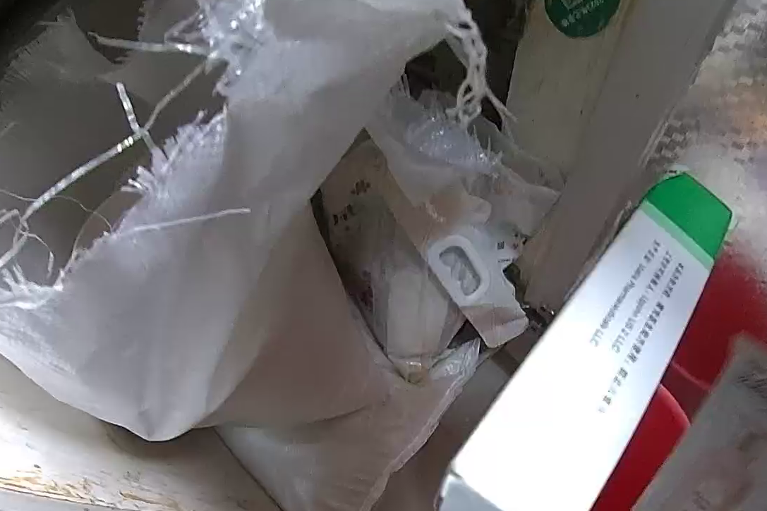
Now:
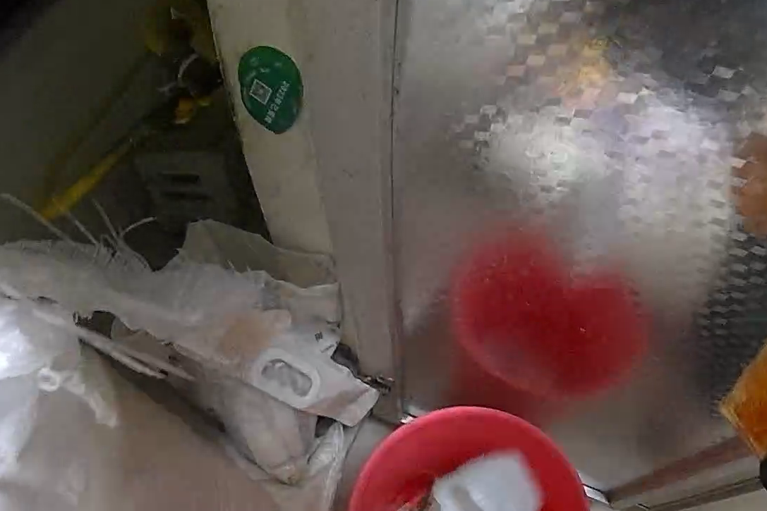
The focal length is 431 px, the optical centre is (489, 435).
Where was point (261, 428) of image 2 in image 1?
[408, 312]
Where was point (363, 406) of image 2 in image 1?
[508, 332]
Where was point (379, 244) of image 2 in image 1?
[623, 170]
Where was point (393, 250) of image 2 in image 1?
[630, 181]
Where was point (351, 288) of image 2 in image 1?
[567, 204]
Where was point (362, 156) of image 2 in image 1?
[652, 85]
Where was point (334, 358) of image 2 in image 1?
[504, 273]
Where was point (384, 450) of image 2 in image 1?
hidden
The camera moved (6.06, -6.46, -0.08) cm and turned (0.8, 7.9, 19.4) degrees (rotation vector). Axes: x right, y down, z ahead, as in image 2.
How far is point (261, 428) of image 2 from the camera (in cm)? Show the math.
Same point in image 1: (408, 312)
Lens distortion: too large to triangulate
Estimated depth ≈ 38.3 cm
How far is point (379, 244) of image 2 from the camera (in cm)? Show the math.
Same point in image 1: (623, 170)
Lens distortion: too large to triangulate
Estimated depth ≈ 23.8 cm
